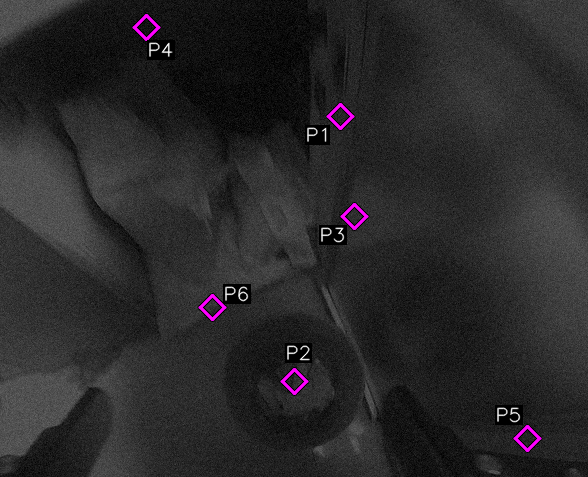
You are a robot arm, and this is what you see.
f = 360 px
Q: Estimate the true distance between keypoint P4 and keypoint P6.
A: 521 mm
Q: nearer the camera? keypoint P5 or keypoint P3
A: keypoint P5
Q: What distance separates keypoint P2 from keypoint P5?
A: 525 mm
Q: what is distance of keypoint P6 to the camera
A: 672 mm
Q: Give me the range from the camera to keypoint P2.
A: 646 mm
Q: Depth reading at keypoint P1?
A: 338 mm
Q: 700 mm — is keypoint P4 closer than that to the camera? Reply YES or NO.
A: YES
